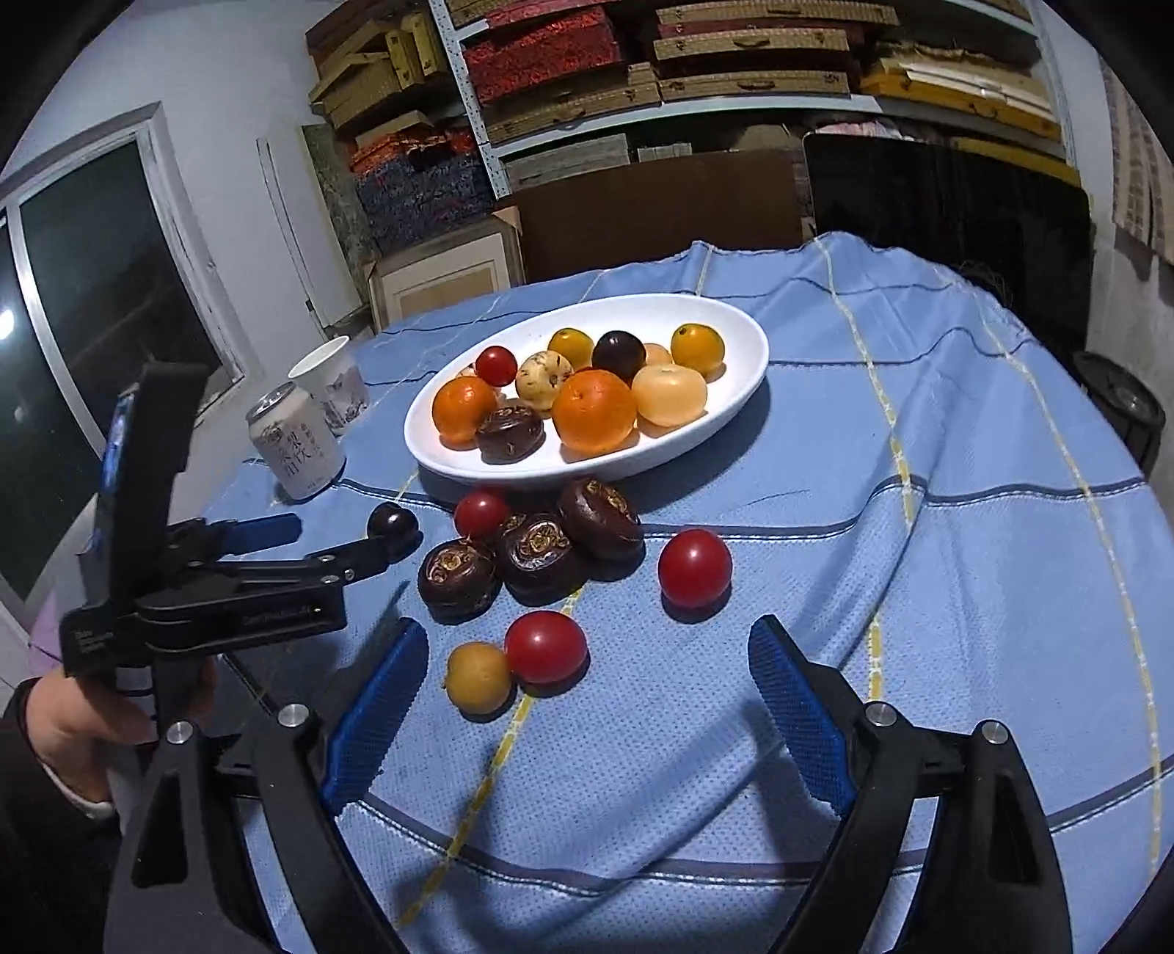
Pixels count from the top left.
Before the grasp: does the tomato fit within a 3 inches grip aperture? Format: JSON
Answer:
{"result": true}
What's the z-distance of the white drink can from the camera? Measure in inches. Roughly is fine. Format: JSON
Answer:
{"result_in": 12}
So how far away from us is the small yellow fruit in this picture? Measure in inches. Roughly is fine. Format: JSON
Answer:
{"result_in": 6}
Determine whether the dark cherry or the tomato is closer to the camera. Format: JSON
Answer:
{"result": "tomato"}
How far back from the lens is the paper cup? Measure in inches. Roughly is fine. Format: JSON
Answer:
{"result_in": 15}
